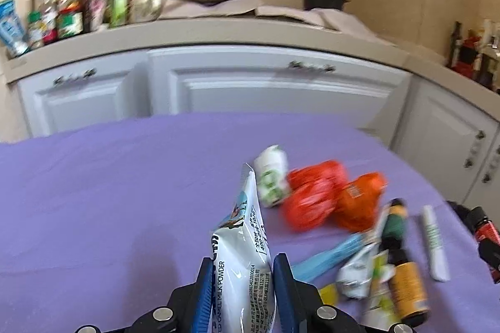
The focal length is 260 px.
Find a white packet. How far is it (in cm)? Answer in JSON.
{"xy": [243, 299], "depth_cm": 10.7}
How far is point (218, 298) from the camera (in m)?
0.106
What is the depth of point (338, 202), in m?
0.221
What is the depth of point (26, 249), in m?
0.184
